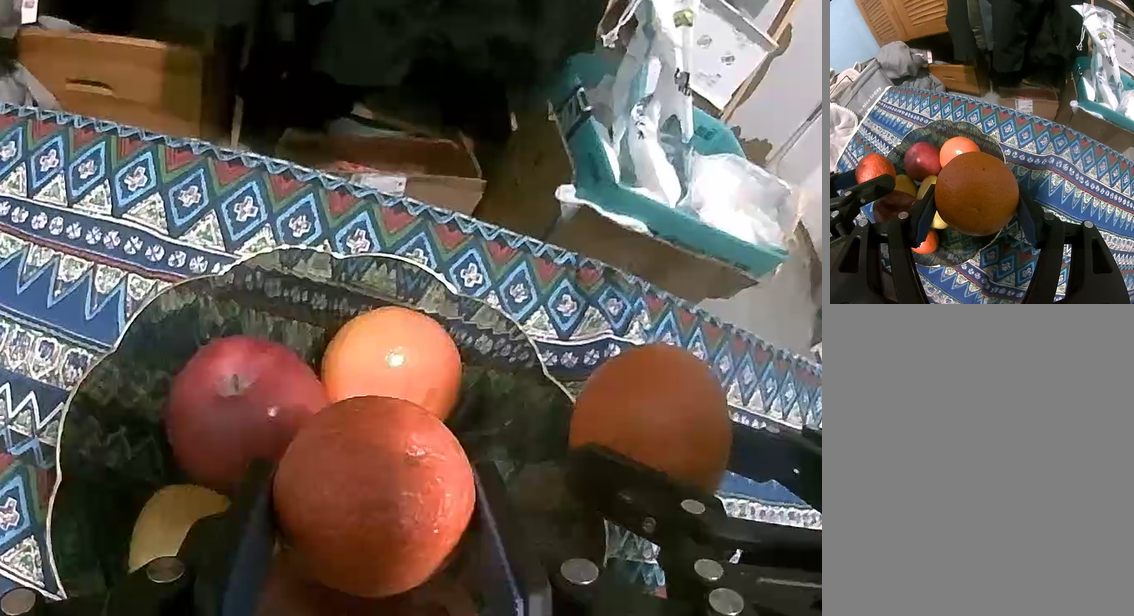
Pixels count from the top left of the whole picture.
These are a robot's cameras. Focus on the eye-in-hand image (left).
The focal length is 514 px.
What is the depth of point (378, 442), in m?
0.101
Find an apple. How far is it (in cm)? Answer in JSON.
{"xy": [240, 404], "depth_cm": 19.2}
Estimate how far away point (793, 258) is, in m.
1.276
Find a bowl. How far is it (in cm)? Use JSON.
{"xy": [98, 413], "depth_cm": 19.6}
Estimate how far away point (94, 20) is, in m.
0.590
